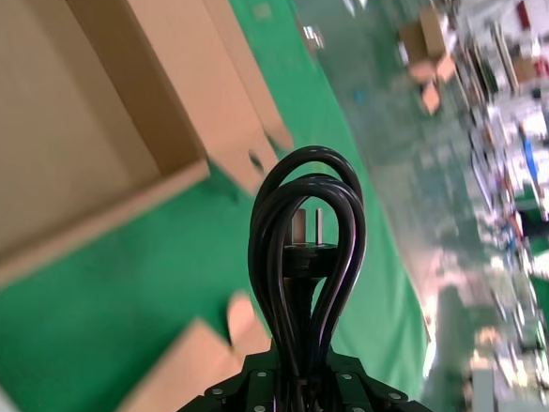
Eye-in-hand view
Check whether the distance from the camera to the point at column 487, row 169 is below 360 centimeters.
no
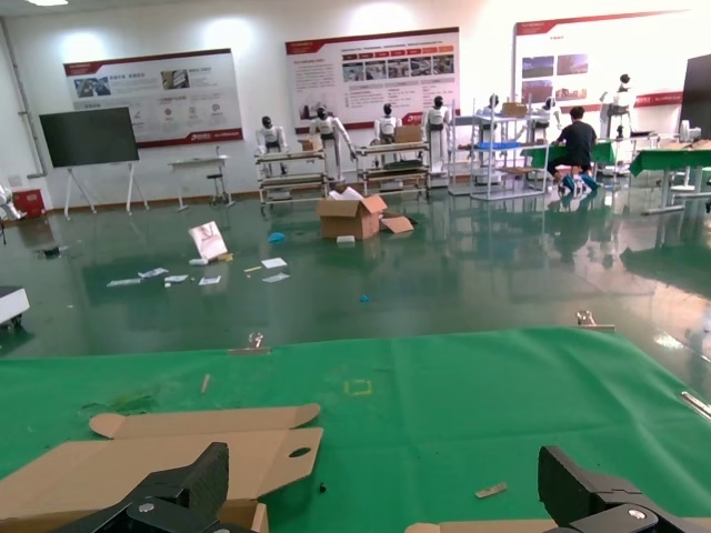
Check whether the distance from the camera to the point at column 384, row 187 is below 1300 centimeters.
yes
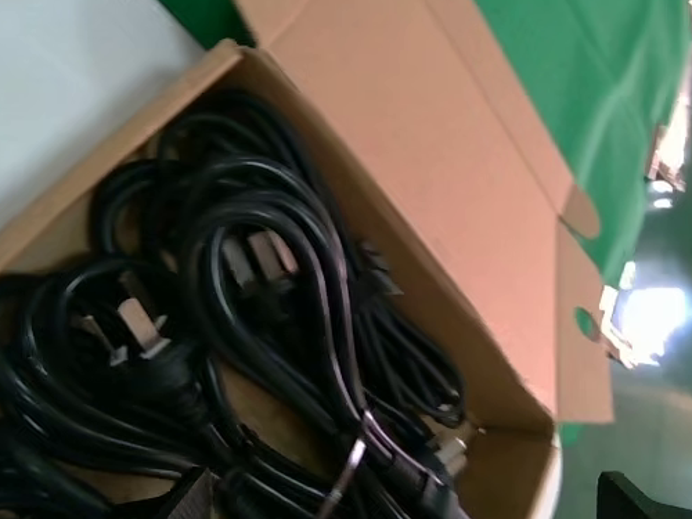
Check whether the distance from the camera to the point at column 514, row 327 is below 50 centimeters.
yes
